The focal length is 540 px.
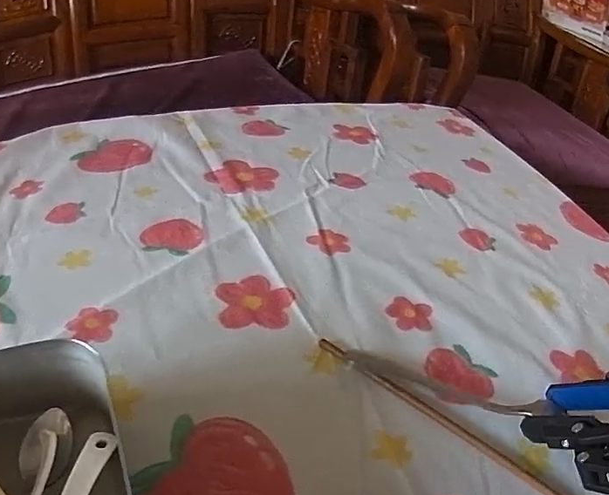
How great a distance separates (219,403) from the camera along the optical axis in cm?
29.1

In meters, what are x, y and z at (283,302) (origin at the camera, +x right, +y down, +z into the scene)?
(-0.014, 0.038, 0.366)

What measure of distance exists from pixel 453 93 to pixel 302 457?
0.75 meters

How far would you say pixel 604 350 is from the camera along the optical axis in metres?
0.38

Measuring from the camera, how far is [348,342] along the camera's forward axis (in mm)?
344

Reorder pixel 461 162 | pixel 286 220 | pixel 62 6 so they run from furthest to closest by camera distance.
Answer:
pixel 62 6 → pixel 461 162 → pixel 286 220

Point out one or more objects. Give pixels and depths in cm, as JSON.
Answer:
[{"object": "fork", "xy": [413, 381], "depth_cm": 32.3}, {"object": "purple cushion", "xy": [543, 130], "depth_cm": 107.1}, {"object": "chopstick", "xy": [484, 450], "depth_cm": 28.5}]

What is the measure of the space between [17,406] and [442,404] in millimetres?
249

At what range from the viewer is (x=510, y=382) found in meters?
0.34

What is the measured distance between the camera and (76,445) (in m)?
0.25

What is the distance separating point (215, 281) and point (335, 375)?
0.372 ft

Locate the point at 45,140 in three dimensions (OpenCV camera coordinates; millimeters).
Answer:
(-284, -137, 555)

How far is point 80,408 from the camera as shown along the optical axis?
264mm

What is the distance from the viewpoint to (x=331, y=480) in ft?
0.85

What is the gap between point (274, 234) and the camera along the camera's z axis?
17.04 inches

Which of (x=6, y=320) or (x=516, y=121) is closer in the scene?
(x=6, y=320)

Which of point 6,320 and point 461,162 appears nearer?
point 6,320

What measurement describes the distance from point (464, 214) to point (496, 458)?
0.28 meters
